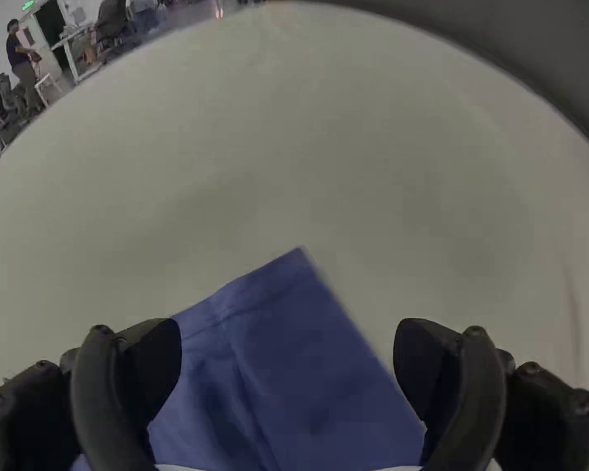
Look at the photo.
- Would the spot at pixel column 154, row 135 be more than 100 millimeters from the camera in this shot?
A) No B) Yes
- B
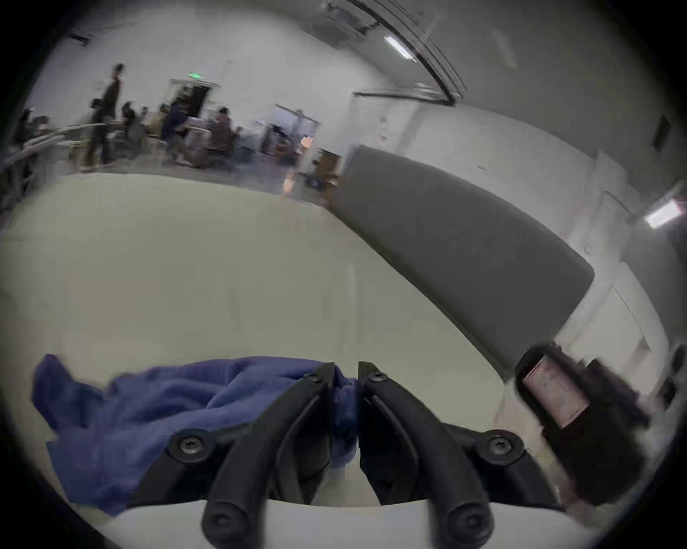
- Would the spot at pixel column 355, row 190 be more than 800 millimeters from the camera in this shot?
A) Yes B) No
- A
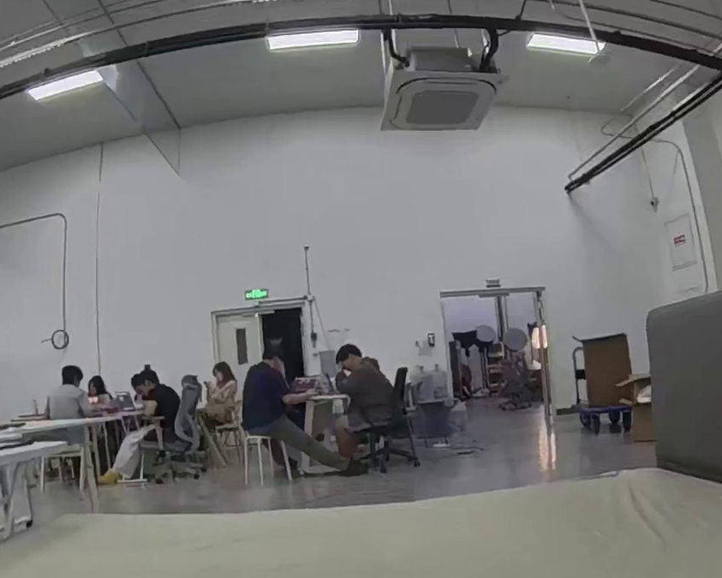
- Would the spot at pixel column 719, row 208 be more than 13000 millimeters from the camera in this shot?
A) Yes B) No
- B
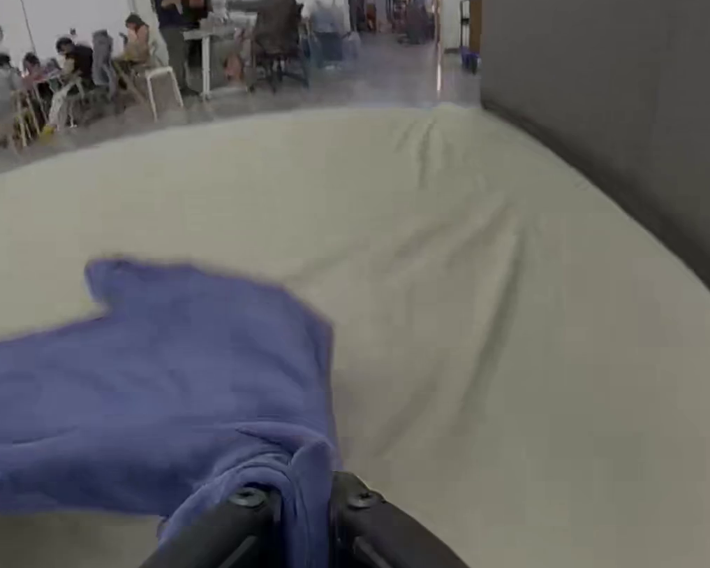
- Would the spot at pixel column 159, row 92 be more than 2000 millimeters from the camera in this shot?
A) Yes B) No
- A
